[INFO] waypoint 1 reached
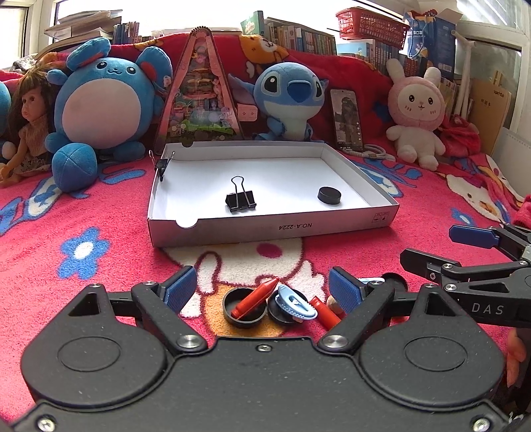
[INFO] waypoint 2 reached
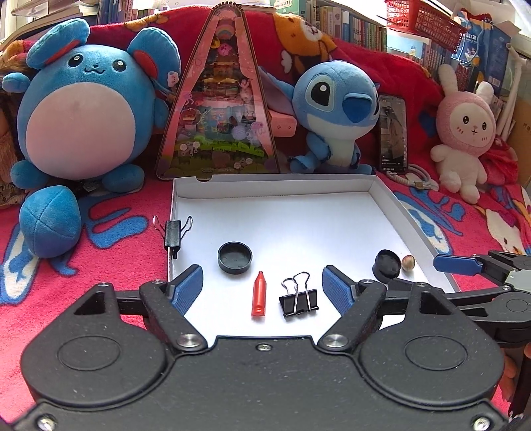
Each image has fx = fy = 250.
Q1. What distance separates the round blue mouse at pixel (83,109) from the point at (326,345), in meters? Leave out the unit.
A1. 0.295

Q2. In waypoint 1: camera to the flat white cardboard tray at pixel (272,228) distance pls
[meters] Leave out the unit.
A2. 0.250

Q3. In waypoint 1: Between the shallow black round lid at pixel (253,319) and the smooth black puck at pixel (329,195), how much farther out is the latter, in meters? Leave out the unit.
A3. 0.160

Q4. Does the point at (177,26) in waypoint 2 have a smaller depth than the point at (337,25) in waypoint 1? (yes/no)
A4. yes

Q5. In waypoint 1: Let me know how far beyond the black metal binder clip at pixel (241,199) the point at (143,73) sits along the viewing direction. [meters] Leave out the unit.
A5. 0.076

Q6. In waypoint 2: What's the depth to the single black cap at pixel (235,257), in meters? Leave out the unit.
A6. 0.241

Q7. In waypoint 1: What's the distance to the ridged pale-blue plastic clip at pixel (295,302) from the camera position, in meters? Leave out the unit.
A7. 0.180

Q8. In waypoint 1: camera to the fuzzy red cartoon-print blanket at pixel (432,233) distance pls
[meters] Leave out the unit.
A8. 0.297

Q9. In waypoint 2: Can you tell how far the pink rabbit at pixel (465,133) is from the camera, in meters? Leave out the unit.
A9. 0.393

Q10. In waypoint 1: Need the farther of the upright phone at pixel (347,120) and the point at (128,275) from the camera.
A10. upright phone at pixel (347,120)

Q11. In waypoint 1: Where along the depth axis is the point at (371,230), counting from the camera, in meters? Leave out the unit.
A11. 0.297

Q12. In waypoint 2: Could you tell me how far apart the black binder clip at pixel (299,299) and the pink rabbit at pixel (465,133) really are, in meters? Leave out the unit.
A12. 0.514

